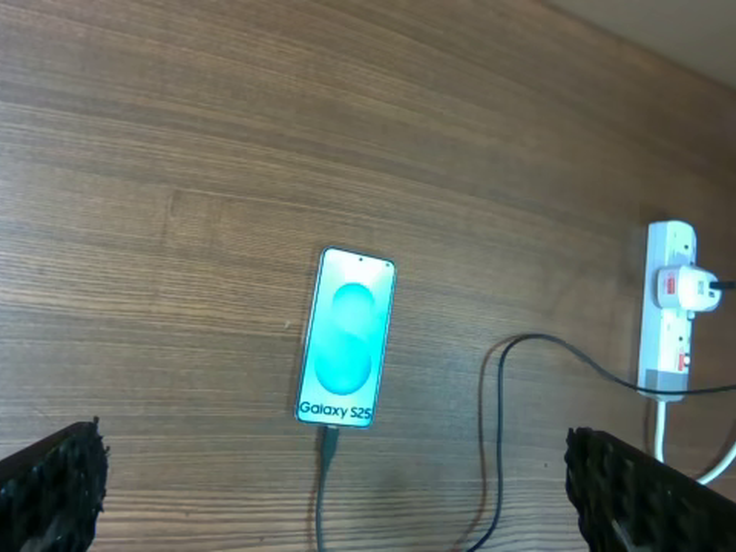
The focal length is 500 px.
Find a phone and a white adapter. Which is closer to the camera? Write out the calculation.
Phone: at (356, 276), depth ≈ 42.5 cm
White adapter: at (680, 296), depth ≈ 52.9 cm
Compare the depths: 42.5 < 52.9
Closer: phone
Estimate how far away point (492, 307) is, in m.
0.491
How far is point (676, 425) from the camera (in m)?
0.591
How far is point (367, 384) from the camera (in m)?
0.424
